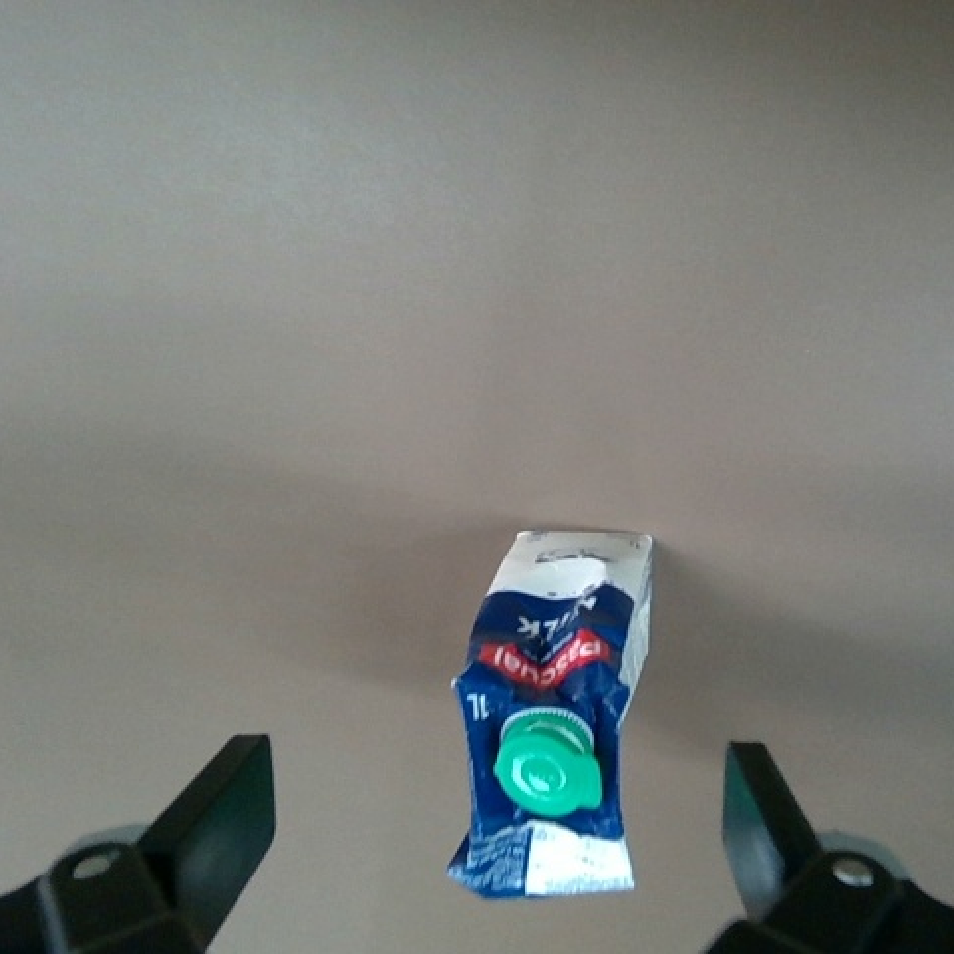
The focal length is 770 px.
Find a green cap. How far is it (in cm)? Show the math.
Location: (545, 766)
Endpoints: (535, 709), (556, 816)
Size in the image = sqrt((556 - 535)^2 + (816 - 709)^2) = 109 px
Real size ≈ 3.4 cm
Distance from the camera = focal length * real size / size in the image = 770 * 3.4 / 109 = 24.0 cm
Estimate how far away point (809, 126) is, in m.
0.369
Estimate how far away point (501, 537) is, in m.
0.431
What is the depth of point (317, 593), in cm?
45.2
